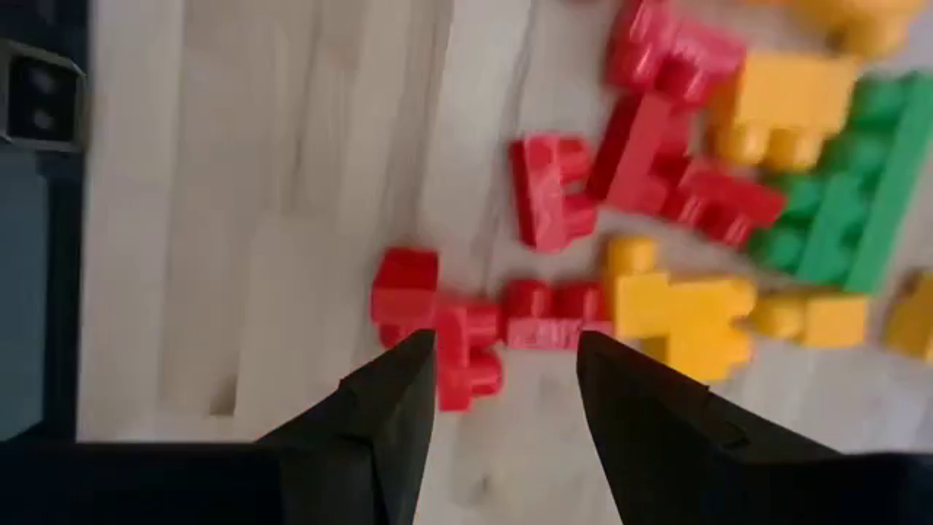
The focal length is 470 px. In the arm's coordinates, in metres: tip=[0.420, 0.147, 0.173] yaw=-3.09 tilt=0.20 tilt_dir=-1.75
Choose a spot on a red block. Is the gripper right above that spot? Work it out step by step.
Red block: at (548, 314)
Where the gripper would land: (472, 246)
Gap right in the image ~ 0.043 m
Gap up in the image ~ -0.036 m
Image right, in the arm's axes = (cos(yaw), sin(yaw)) = (cos(-3.09), sin(-3.09)) = (-0.999, -0.052)
Image up, in the arm's axes = (-sin(yaw), cos(yaw)) = (0.052, -0.999)
Move = gap right * image right + gap up * image up = 0.043 * (-0.999, -0.052) + (-0.036) * (0.052, -0.999) = (-0.045, 0.034) m
New position = tip + move = (0.420, 0.147) + (-0.045, 0.034) = (0.375, 0.181) m
Length of the move = sqrt((-0.045)**2 + 0.034**2) = 0.056 m
Lined up (within 0.02 m)? 0.056 >= 0.02, so no
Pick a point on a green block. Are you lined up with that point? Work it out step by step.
Green block: at (831, 239)
Where the gripper would land: (472, 246)
Gap right in the image ~ 0.215 m
Gap up in the image ~ 0.005 m
Image right, in the arm's axes = (cos(yaw), sin(yaw)) = (cos(-3.09), sin(-3.09)) = (-0.999, -0.052)
Image up, in the arm's axes = (-sin(yaw), cos(yaw)) = (0.052, -0.999)
Move = gap right * image right + gap up * image up = 0.215 * (-0.999, -0.052) + 0.005 * (0.052, -0.999) = (-0.215, -0.016) m
New position = tip + move = (0.420, 0.147) + (-0.215, -0.016) = (0.205, 0.131) m
Length of the move = sqrt((-0.215)**2 + (-0.016)**2) = 0.216 m
Lined up (within 0.02 m)? 0.216 >= 0.02, so no
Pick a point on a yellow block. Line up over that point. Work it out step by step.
Yellow block: at (779, 108)
Where the gripper would land: (472, 246)
Gap right in the image ~ 0.168 m
Gap up in the image ~ 0.078 m
Image right, in the arm's axes = (cos(yaw), sin(yaw)) = (cos(-3.09), sin(-3.09)) = (-0.999, -0.052)
Image up, in the arm's axes = (-sin(yaw), cos(yaw)) = (0.052, -0.999)
Move = gap right * image right + gap up * image up = 0.168 * (-0.999, -0.052) + 0.078 * (0.052, -0.999) = (-0.164, -0.087) m
New position = tip + move = (0.420, 0.147) + (-0.164, -0.087) = (0.256, 0.060) m
Length of the move = sqrt((-0.164)**2 + (-0.087)**2) = 0.186 m
Lined up to begin with (within 0.02 m)? 0.186 >= 0.02, so no
